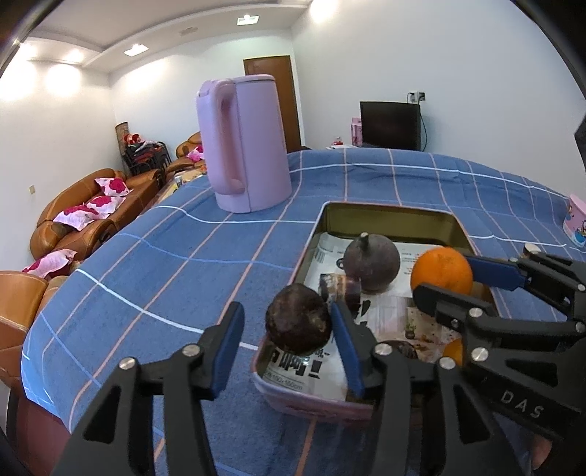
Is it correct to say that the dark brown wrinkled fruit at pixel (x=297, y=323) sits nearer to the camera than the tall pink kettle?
Yes.
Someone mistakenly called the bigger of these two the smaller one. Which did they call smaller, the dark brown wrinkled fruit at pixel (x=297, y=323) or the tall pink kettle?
The tall pink kettle.
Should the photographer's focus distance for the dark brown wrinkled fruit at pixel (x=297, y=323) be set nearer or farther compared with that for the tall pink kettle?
Nearer.
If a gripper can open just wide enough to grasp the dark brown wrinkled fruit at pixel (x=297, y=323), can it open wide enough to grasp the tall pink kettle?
No.
